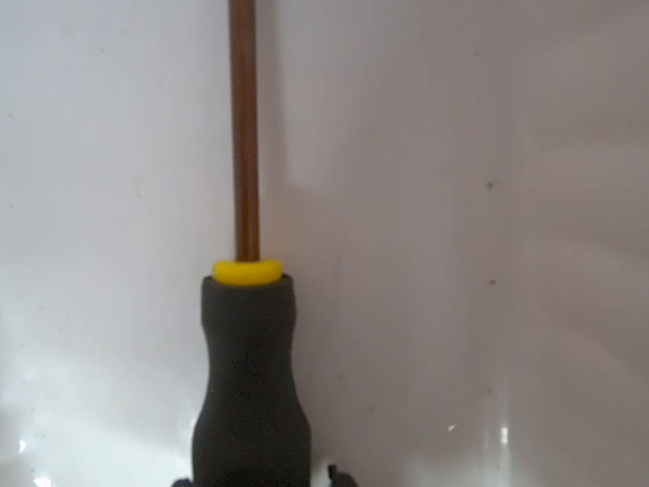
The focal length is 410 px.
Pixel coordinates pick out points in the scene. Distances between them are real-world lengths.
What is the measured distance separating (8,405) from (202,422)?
0.066m

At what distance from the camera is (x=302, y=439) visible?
0.261 ft

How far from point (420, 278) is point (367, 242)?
13 millimetres

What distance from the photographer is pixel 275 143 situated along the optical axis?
0.274 feet

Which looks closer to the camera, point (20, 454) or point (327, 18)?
point (327, 18)

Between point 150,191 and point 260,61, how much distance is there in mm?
34

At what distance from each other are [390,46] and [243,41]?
1.04 inches

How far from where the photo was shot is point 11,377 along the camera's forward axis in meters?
0.094

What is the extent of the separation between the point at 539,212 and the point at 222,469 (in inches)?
2.91

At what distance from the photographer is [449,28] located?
0.254ft

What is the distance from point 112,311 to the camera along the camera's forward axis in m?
0.090

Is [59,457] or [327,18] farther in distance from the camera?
[59,457]

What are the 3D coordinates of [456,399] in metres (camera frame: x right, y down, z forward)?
(0.028, 0.032, 0.093)

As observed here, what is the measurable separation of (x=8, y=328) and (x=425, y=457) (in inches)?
4.25

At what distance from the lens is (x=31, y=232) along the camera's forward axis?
0.281ft

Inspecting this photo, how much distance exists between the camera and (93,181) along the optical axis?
0.084 meters

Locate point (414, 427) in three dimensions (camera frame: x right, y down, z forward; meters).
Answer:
(0.020, 0.039, 0.095)

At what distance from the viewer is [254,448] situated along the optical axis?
0.074m

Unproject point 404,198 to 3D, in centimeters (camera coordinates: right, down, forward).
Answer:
(1.5, -0.8, 8.5)

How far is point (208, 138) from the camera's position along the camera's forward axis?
0.083 meters

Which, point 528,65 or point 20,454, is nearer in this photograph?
point 528,65
